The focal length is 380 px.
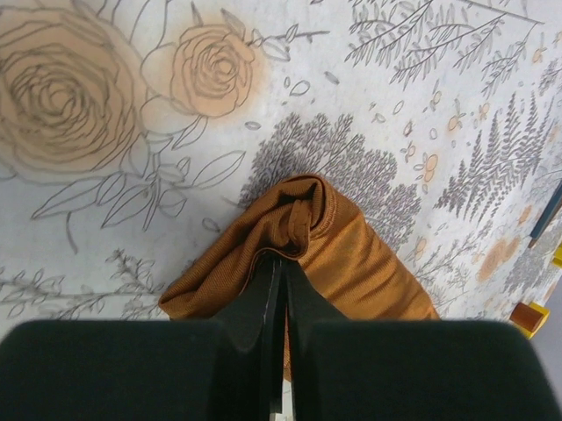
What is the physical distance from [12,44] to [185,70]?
3.9 cm

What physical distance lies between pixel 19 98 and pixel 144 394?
0.083 meters

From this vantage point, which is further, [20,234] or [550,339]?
[550,339]

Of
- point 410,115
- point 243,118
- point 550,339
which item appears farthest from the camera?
point 550,339

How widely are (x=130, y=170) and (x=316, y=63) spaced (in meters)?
0.072

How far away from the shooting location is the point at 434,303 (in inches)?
11.76

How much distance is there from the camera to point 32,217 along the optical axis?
9.7 cm

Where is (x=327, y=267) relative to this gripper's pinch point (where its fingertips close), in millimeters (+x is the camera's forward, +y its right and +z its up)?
(15, 20, -4)

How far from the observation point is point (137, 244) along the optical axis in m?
0.118

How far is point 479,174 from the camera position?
253 mm

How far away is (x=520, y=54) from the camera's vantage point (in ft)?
0.720

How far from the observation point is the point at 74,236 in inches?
4.14

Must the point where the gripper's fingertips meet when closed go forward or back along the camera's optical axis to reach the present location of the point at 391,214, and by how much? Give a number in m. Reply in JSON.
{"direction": "forward", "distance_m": 0.053}

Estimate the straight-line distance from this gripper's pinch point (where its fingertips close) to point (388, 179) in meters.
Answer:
0.074

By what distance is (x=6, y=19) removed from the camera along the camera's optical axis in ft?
0.259

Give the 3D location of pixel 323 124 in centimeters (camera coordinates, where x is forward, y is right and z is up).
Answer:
(14.5, 1.6, 3.3)

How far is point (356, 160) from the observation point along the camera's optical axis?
16.6cm

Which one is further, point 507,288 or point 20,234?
point 507,288

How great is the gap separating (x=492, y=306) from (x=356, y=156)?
1.146 feet

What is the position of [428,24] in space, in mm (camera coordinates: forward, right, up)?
(159, 62, 79)

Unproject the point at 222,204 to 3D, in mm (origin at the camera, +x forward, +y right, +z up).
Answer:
(132, -20, 2)

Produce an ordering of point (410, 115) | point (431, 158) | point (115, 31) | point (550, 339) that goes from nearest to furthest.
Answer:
point (115, 31), point (410, 115), point (431, 158), point (550, 339)

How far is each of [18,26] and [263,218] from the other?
8.8 centimetres

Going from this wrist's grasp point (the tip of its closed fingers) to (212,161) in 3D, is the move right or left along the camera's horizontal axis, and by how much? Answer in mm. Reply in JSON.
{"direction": "left", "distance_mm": 23}

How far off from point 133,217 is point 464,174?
8.04 inches

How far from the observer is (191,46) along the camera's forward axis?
10.4cm

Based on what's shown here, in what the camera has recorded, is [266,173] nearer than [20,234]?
No
